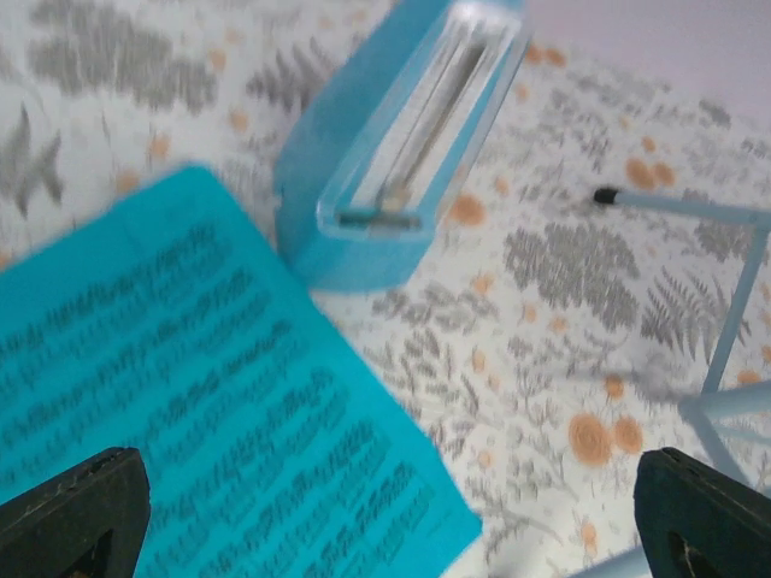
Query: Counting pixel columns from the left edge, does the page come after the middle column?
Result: No.
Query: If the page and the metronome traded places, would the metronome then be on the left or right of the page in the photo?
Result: Left.
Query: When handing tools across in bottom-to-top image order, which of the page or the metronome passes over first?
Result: The page.
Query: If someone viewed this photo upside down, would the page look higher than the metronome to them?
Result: Yes.
